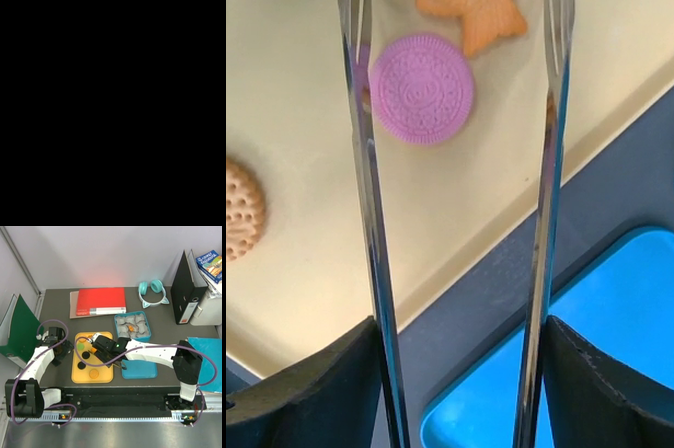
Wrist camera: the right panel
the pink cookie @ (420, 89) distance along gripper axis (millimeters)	96
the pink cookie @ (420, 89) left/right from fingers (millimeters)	left 19
